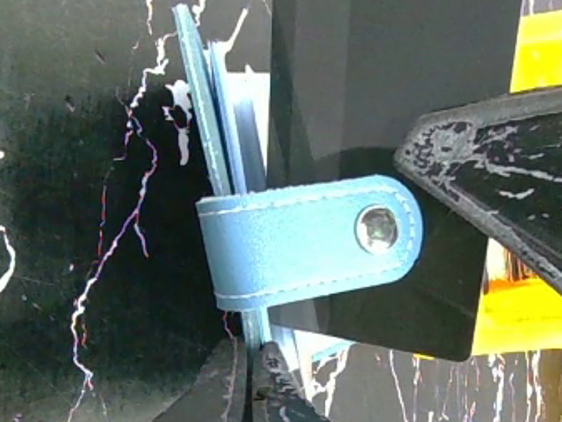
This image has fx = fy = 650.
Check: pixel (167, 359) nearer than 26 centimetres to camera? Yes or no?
Yes
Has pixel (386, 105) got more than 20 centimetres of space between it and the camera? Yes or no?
No
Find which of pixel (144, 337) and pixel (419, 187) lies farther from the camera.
Pixel (144, 337) lies farther out.
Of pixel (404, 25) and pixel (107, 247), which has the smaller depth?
That would be pixel (404, 25).
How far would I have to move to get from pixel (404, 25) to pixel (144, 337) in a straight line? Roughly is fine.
It comes to 11 centimetres.
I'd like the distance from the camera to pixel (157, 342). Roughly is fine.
Around 19 centimetres.
